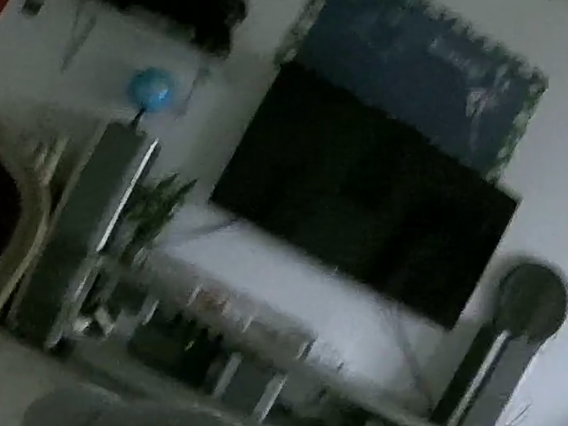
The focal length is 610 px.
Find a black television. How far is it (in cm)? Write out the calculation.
Pixel: (324, 170)
Edges: (247, 128), (488, 260)
Size in the image = sqrt((488 - 247)^2 + (260 - 128)^2) = 275 px
True size: about 119.2 cm
Depth = focal length * true size / size in the image = 610 * 119.2 / 275 = 264.4 cm
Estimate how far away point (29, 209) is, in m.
0.520
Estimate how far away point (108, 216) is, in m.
2.289
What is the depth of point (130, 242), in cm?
240.4
